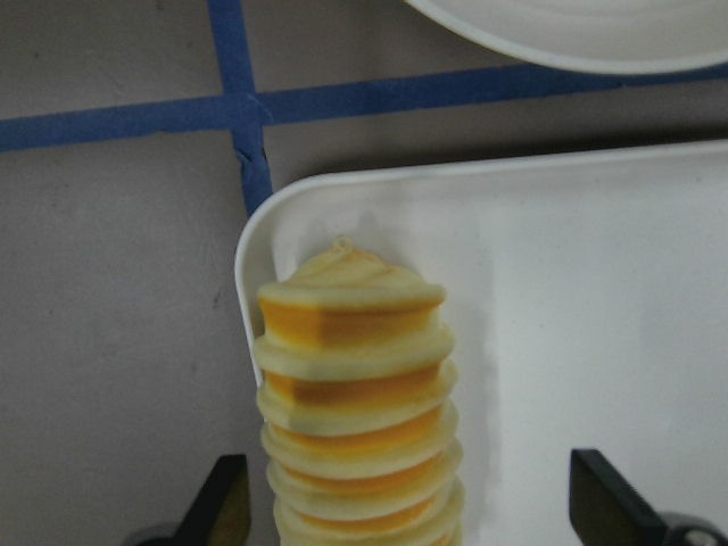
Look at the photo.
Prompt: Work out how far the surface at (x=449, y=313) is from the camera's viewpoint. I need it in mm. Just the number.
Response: 189

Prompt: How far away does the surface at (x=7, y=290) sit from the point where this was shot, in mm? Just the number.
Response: 195

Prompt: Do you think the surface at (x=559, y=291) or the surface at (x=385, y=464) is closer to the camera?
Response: surface at (x=385, y=464)

